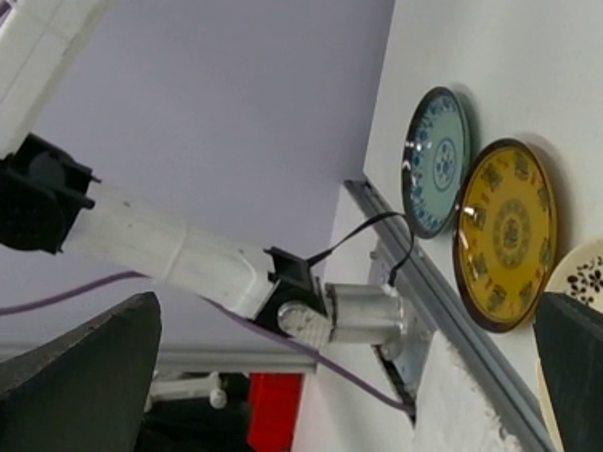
Is point (133,16) nearer to the camera than point (446,233), or the other way round? Looking at point (446,233) and point (133,16), what sits nearer the lens is point (446,233).
From the camera's viewpoint, is point (417,202) closer in than point (377,197)? Write 1 for yes and 0 for no. 1
What's the distance to point (300,377) from the camera position? The camera is separated from point (300,377) by 112.9 centimetres.
Need the closer of point (223,189) and point (441,15) to the camera. In this photo, of point (223,189) and point (441,15), the one closer to the camera is point (441,15).
How far off is point (300,377) from point (417,202)? Point (417,202) and point (300,377) sit about 56.6 centimetres from each other.
Tell me how far it is between point (441,15) and point (223,189). The actual distance between point (441,15) and point (223,189) is close to 40.9 centimetres.
Roughly how far is point (133,16) from point (446,233) in the actual scene? Between point (133,16) and point (446,233), the distance is 48.4 centimetres.
